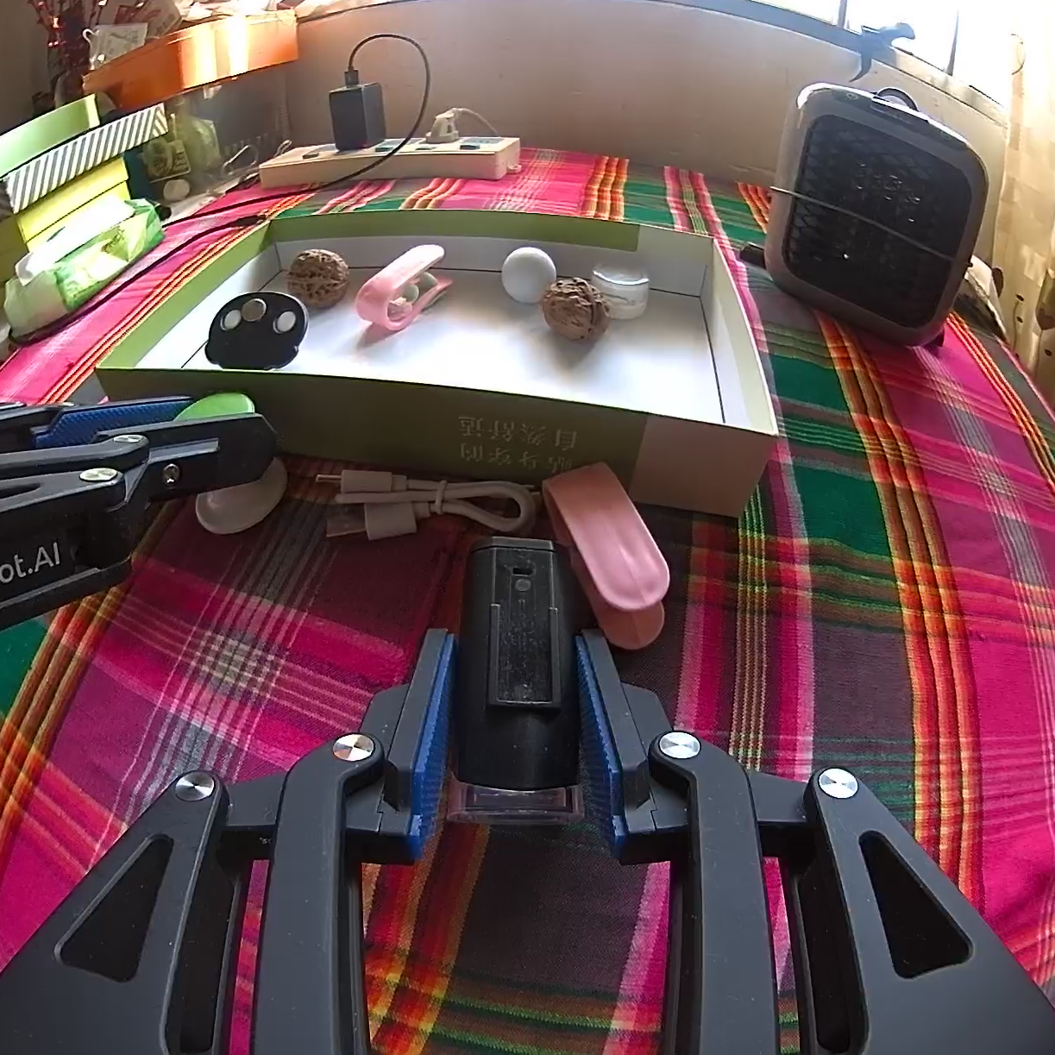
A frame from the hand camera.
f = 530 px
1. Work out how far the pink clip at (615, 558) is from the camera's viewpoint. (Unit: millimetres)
Around 122 mm.
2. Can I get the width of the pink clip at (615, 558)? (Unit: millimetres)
Around 20 mm.
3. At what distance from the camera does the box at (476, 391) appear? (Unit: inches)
Around 5.4 in.
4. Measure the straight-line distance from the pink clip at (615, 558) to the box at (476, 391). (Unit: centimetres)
Around 5.6 cm.
